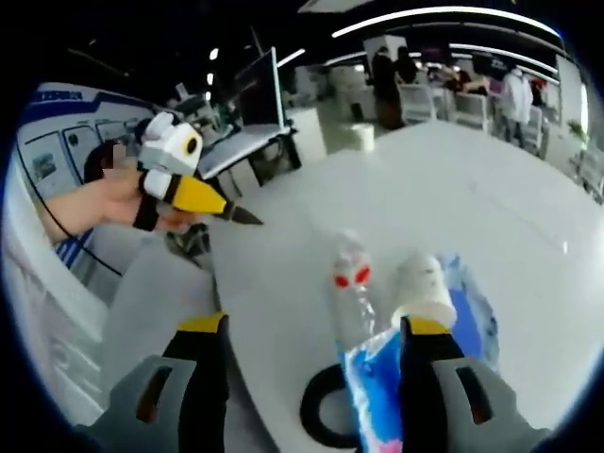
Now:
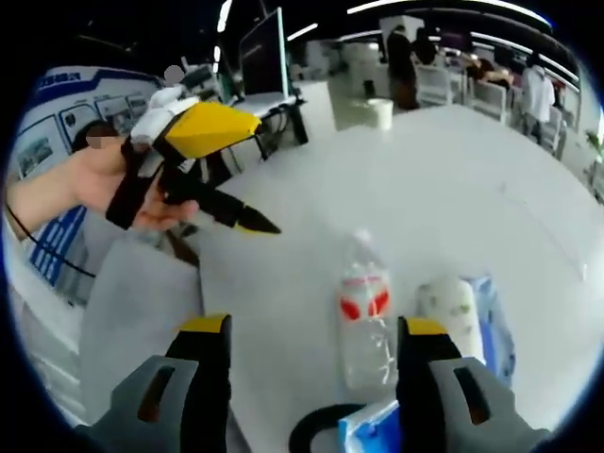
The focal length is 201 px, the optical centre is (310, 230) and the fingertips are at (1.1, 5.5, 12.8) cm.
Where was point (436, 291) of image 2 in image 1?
[408, 262]
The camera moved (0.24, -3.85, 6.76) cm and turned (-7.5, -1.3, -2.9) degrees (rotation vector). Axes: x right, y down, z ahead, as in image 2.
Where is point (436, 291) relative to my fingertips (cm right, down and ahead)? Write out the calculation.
In image 1: (408, 262)
Lens distortion: too large to triangulate
Depth ≈ 15.3 cm
Right of the camera ≈ 11.6 cm
Down from the camera ≈ 5.6 cm
From the fingertips = (right, down, depth) - fingertips = (11.6, 5.6, 15.3) - (1.1, 5.5, 12.8) = (10.5, 0.1, 2.5) cm
Is that point where the fingertips would close? no
